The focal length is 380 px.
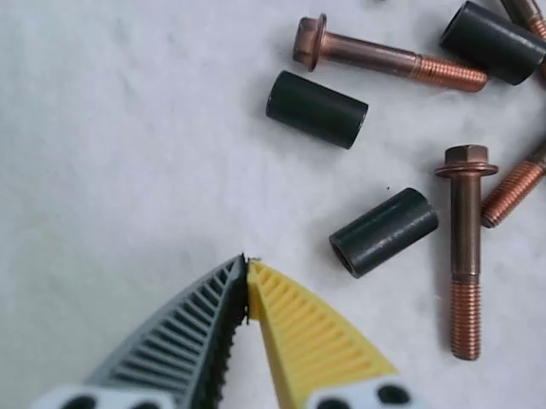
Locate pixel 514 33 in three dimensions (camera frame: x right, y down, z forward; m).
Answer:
(0.091, -0.066, 0.145)

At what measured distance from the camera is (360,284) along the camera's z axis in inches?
6.03

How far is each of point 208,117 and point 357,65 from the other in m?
0.066

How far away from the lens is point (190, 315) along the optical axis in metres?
0.106

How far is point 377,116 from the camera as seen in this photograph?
16.0 cm

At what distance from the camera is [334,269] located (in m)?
0.154

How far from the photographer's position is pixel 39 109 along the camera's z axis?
0.570 feet

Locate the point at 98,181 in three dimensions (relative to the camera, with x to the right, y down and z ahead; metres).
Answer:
(-0.076, -0.011, 0.166)

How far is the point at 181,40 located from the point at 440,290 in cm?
15.4

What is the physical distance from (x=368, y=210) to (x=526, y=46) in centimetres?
8.5

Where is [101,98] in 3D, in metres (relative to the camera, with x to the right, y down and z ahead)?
(-0.077, -0.049, 0.173)

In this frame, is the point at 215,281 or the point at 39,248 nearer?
the point at 215,281

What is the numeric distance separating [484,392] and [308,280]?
78 mm

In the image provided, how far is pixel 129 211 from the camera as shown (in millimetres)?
163

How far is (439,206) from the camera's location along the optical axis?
0.156 m

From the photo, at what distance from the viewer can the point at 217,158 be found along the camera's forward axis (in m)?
0.164

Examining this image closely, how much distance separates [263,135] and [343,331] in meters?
0.093

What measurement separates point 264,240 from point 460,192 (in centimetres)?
7.7

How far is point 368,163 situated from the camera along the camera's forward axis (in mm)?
158

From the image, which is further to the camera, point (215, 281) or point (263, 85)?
point (263, 85)
